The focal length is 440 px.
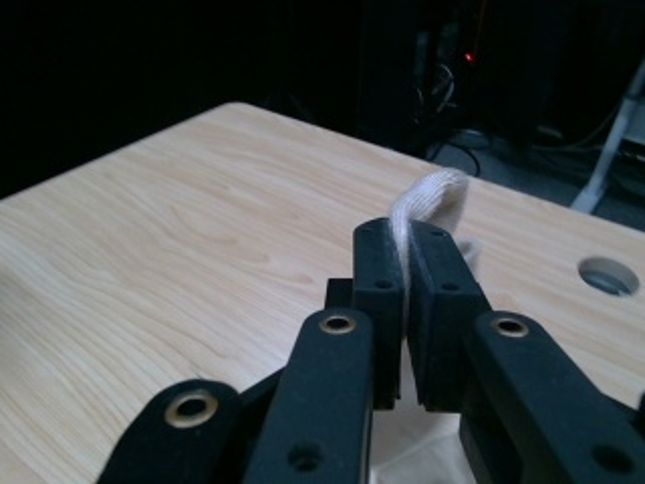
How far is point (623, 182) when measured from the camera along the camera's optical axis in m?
1.720

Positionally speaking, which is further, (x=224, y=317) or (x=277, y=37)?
(x=277, y=37)

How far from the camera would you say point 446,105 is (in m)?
1.846

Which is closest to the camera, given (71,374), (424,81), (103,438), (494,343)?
(494,343)

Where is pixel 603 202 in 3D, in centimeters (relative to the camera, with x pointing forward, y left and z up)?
(161.5, -109.9, 15.4)

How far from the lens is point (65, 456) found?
27.1cm

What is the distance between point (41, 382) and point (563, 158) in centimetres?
200.5

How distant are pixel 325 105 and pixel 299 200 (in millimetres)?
1139

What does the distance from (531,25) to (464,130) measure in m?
0.649

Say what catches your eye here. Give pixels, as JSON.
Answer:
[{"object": "fabric", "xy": [428, 202]}]

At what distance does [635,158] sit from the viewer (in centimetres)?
180.8

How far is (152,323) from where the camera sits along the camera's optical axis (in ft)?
1.137

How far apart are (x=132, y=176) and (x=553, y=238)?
45.6 cm

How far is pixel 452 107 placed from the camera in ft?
6.074

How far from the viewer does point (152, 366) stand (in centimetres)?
31.6

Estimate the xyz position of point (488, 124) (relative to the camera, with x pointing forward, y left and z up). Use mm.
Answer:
(1867, -733, 520)

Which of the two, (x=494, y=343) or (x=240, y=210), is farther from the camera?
(x=240, y=210)

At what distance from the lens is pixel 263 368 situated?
309 millimetres
